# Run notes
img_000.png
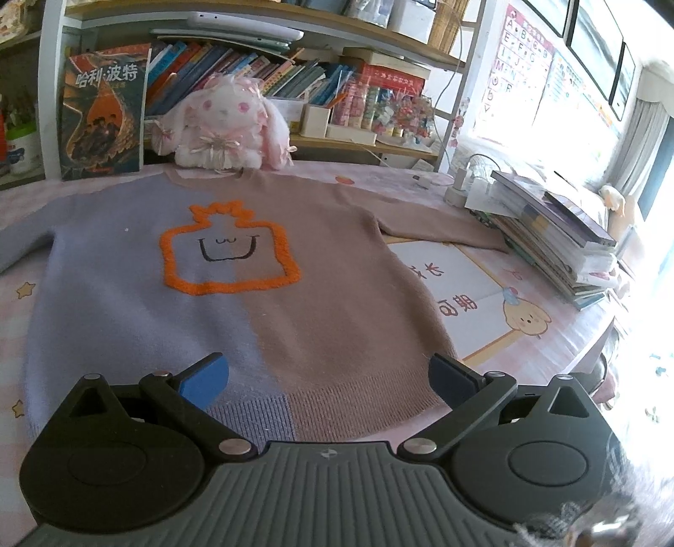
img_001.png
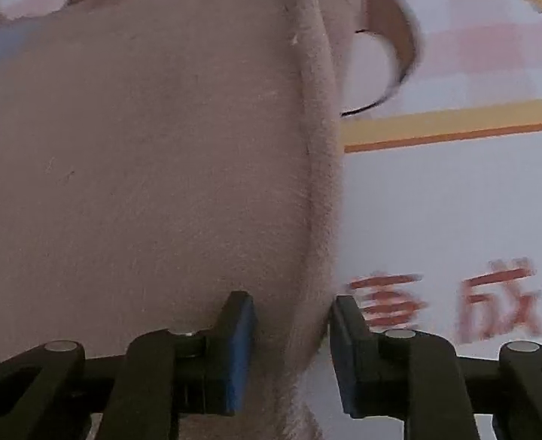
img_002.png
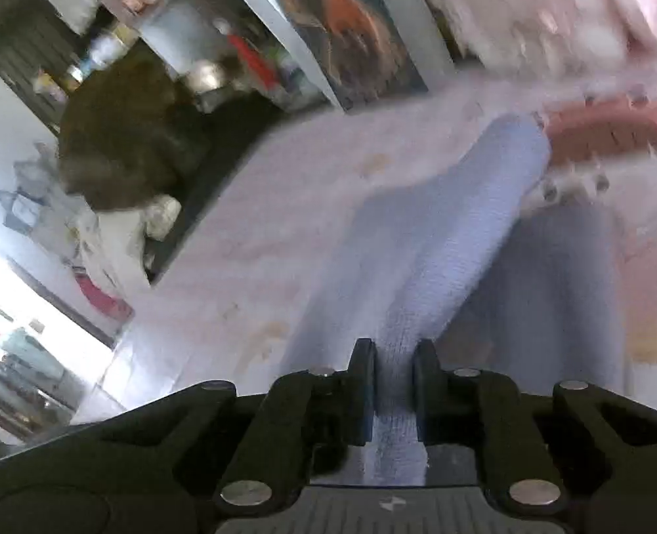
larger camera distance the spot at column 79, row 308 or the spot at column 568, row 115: the spot at column 79, row 308
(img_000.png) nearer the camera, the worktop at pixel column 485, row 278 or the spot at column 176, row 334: the spot at column 176, row 334
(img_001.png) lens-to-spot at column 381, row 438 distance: 14.3 cm
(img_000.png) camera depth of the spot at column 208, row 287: 27.1 cm
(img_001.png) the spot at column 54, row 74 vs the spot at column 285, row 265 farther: the spot at column 54, row 74
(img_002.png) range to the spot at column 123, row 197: 79.4 cm
